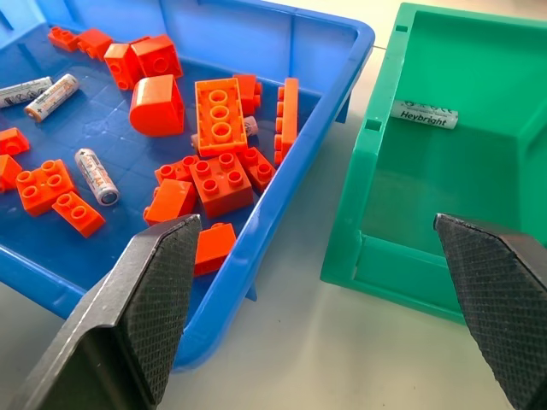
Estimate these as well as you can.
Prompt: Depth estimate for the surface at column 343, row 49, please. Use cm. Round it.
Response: around 24 centimeters

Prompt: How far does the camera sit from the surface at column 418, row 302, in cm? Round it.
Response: around 16 centimeters

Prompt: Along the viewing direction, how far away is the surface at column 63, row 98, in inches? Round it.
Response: around 11 inches

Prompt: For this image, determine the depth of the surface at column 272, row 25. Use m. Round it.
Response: around 0.25 meters

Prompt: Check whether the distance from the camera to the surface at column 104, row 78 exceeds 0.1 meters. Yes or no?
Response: yes

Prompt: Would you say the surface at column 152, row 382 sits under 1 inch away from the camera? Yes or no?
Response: no

